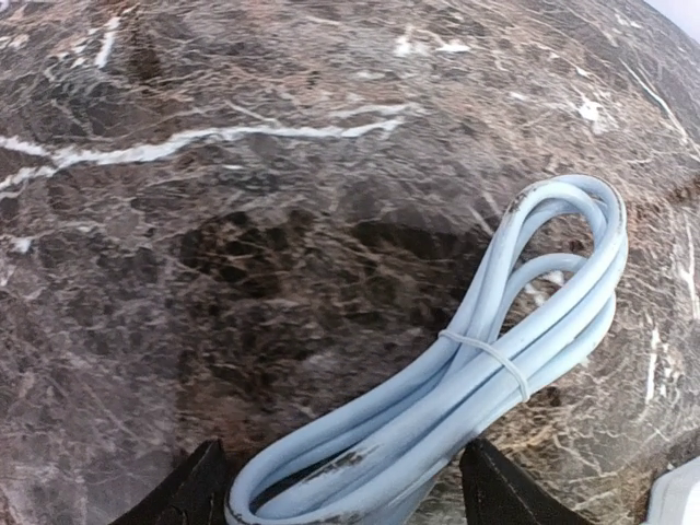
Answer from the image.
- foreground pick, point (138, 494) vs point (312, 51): Point (138, 494)
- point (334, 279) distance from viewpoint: 5.1 inches
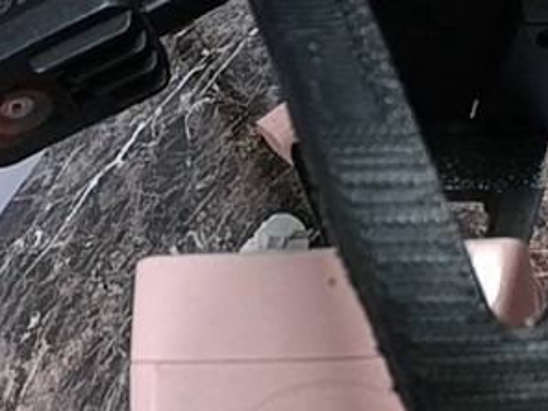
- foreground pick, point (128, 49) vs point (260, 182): Point (128, 49)
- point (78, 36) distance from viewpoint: 4.5 inches
